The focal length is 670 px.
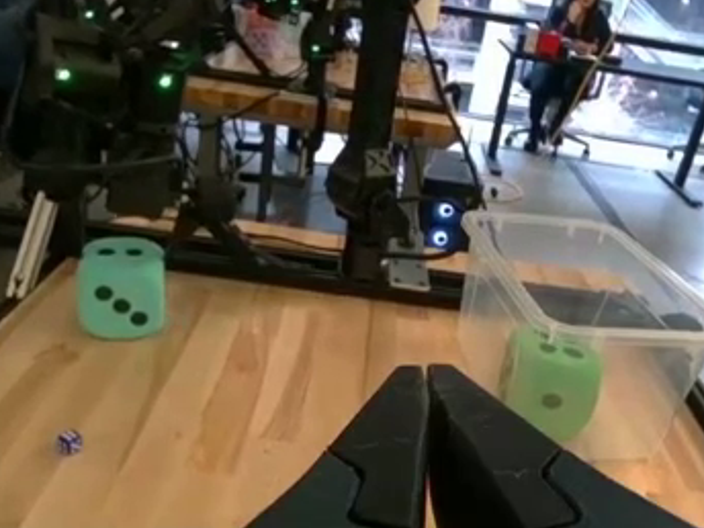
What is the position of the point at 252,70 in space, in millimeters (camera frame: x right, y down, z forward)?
(-280, -548, 1914)

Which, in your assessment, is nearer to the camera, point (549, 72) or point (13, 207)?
point (13, 207)

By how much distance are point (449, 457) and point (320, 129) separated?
169.5cm

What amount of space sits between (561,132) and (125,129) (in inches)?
169.90

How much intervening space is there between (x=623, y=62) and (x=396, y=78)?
4.179 m

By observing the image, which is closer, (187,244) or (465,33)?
(187,244)

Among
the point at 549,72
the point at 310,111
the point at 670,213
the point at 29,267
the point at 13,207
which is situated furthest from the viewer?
the point at 549,72

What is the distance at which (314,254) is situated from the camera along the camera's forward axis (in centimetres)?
87.2

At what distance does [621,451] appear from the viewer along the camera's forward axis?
0.589 m

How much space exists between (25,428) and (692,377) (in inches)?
21.89

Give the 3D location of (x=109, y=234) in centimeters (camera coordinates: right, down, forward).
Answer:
(-30.8, -3.8, 85.8)

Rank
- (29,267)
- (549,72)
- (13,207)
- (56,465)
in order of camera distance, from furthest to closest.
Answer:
(549,72) > (13,207) > (29,267) > (56,465)

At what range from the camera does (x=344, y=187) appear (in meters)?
0.772

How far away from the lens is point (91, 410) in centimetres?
57.4

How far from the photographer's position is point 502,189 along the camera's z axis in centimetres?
383.9

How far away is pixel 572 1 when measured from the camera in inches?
167.11

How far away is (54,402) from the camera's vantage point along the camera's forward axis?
0.578 meters

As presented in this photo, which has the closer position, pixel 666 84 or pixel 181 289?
pixel 181 289

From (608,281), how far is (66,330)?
584 mm

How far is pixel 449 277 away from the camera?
2.826ft

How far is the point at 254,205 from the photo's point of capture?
3081 mm

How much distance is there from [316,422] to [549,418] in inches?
8.11

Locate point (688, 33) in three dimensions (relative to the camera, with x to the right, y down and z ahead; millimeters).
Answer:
(2309, -1578, 4488)
